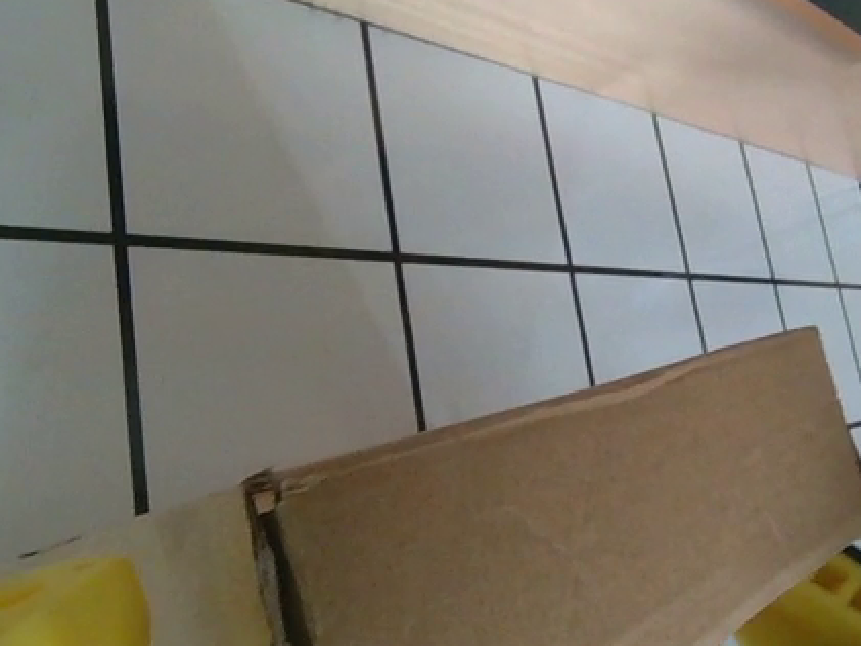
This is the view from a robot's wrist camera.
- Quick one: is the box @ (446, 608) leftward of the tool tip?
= yep
